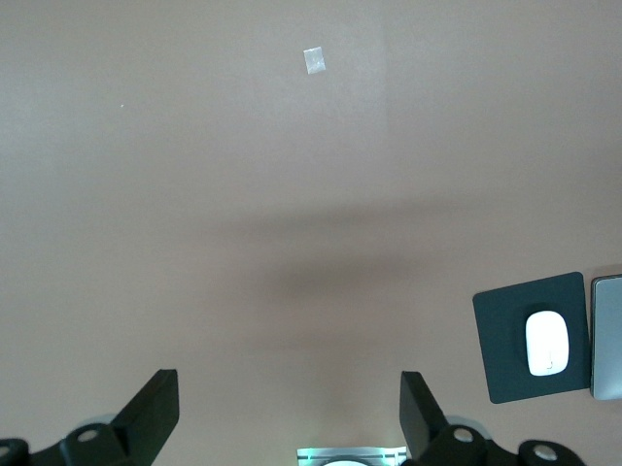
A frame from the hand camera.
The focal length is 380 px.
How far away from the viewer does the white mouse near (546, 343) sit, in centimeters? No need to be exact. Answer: From the lens, the white mouse near (546, 343) is about 57cm away.
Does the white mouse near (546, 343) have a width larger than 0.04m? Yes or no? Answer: Yes
